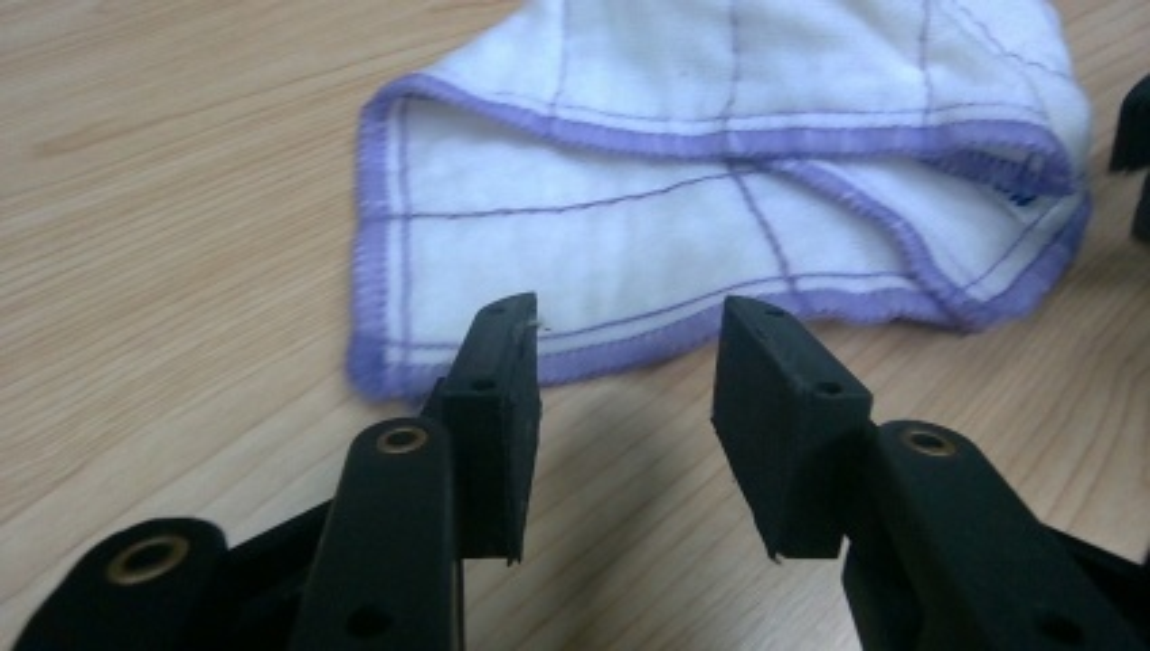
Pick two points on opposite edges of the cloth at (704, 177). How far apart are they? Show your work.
Real size: about 18.3 cm
Opposite edges: (357, 210), (1089, 141)
Apparent size = sqrt((1089 - 357)^2 + (210 - 141)^2) = 735 px
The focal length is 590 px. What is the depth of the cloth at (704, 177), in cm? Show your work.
Distance = focal length * real size / apparent size = 590 * 18.3 / 735 = 14.7 cm
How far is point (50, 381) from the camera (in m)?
0.121
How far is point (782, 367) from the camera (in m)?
0.076
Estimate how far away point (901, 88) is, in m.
0.141
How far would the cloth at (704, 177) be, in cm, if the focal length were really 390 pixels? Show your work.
Distance = focal length * real size / apparent size = 390 * 18.3 / 735 = 9.7 cm
